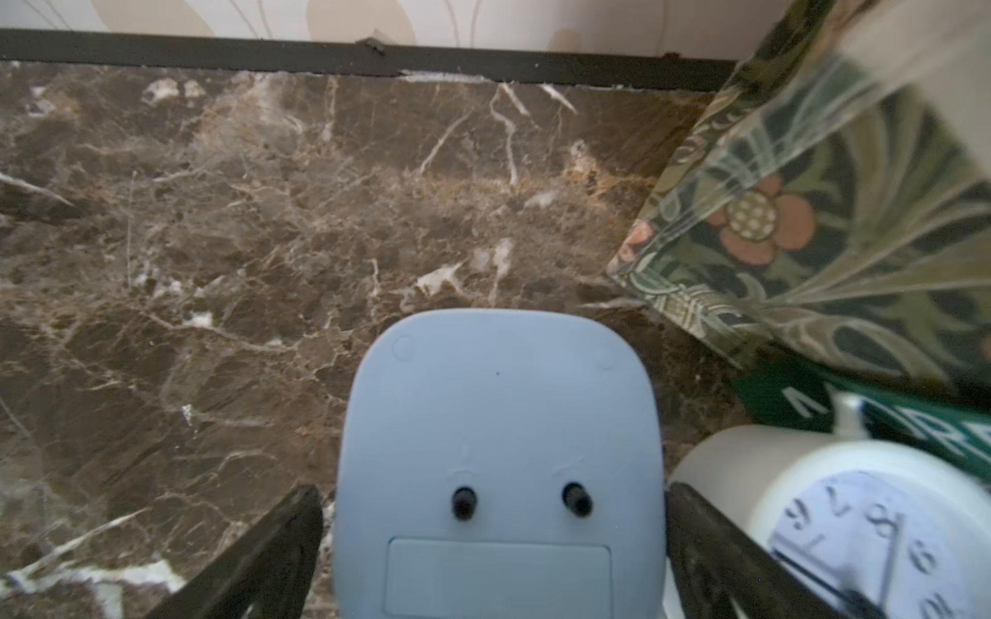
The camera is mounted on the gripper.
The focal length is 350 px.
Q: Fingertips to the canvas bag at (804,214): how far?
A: Distance is 10.2 centimetres.
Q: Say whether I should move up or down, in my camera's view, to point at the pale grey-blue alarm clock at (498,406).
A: Up, in its own frame.
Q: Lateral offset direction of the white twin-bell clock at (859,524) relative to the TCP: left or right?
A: It's right for the white twin-bell clock at (859,524).
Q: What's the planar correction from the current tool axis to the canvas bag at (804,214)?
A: The gripper should go 7.1 centimetres right and 7.1 centimetres up.
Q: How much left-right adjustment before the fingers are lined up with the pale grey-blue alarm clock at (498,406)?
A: 0.2 centimetres right, roughly.
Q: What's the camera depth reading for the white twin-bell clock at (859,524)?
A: Approximately 9.5 centimetres.
